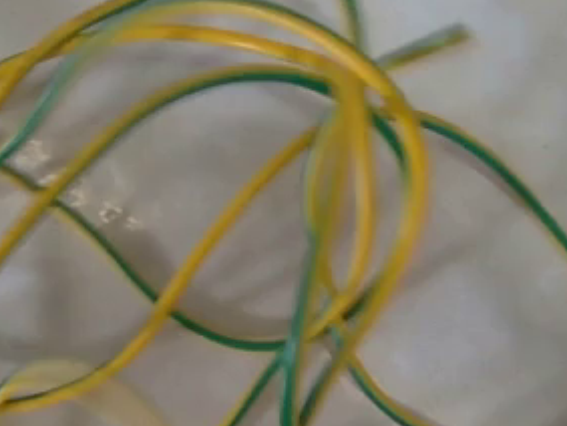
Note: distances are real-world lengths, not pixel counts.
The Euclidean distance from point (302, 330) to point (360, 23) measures 1.6 in.
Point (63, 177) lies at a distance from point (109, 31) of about 0.8 in.
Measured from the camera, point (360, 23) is 4.4 in away.
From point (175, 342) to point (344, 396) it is 1.0 in.
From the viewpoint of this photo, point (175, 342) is 4.2 in away.
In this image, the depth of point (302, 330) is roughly 4.2 in.
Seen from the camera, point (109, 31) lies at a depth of 4.3 in.
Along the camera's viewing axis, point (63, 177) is 4.2 in out.
